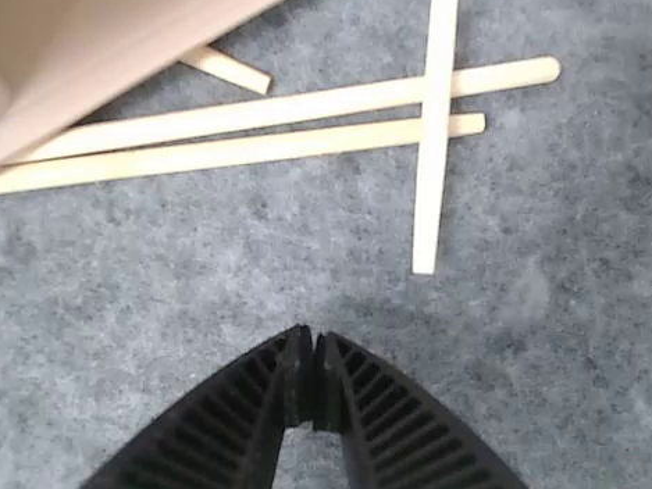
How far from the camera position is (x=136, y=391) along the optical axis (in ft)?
0.446

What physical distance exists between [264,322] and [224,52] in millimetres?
61

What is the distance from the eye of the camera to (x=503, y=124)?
142 mm

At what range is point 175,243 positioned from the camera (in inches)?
5.47

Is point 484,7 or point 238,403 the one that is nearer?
point 238,403

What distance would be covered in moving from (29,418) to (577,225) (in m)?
0.126

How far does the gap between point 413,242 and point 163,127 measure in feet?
0.193

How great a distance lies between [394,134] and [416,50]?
0.070 feet

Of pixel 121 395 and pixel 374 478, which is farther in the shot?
pixel 121 395

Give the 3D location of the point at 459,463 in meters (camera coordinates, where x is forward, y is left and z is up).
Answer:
(0.089, -0.019, -0.031)

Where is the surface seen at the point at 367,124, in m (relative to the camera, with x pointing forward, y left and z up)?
(0.139, -0.009, 0.027)

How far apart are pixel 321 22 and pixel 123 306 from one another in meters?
0.077

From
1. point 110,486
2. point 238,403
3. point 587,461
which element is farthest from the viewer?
point 587,461

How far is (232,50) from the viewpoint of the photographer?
0.143m

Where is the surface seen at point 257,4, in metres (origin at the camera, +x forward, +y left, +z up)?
(0.132, 0.014, 0.050)

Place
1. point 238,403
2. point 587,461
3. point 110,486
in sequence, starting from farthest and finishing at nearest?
1. point 587,461
2. point 238,403
3. point 110,486

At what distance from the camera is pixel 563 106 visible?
0.142 m

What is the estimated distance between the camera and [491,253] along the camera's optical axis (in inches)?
5.48

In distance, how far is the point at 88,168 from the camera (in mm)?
136

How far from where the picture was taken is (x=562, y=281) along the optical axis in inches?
5.46

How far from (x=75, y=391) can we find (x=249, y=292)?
0.136ft

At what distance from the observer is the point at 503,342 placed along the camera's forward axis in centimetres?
13.7
